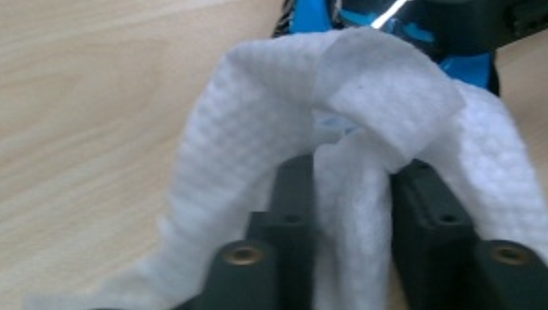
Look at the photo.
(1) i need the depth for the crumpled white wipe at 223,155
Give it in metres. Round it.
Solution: About 0.09 m
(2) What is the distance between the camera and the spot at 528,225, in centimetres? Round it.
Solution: About 8 cm
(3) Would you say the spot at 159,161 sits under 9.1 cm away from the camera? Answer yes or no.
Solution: No
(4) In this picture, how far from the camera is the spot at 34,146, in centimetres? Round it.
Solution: About 12 cm
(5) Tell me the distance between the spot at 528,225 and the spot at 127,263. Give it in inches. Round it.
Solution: About 4 in
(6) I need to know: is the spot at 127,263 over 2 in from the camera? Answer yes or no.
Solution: Yes
